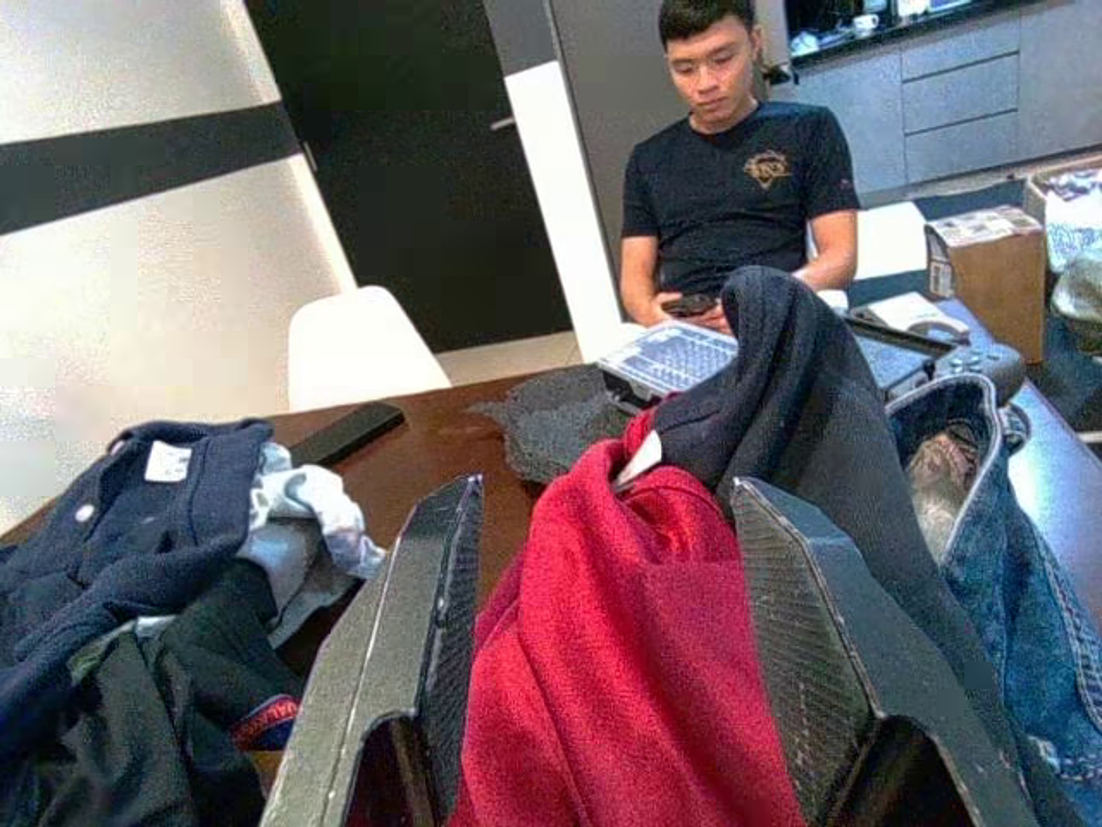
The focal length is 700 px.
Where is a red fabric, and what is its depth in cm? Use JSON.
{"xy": [617, 710], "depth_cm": 16.4}
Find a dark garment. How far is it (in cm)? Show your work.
Pixel: (729, 198)
Opposite edges: (623, 223), (851, 174)
Size in pixels = √((851 − 623)² + (223 − 174)²) = 233 px
Actual size ≈ 42.5 cm
Distance from the camera = focal length × actual size / size in pixels = 700 × 42.5 / 233 = 127.7 cm
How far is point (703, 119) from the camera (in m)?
1.29
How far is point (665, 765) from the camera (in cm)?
14.9
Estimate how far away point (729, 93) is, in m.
1.22
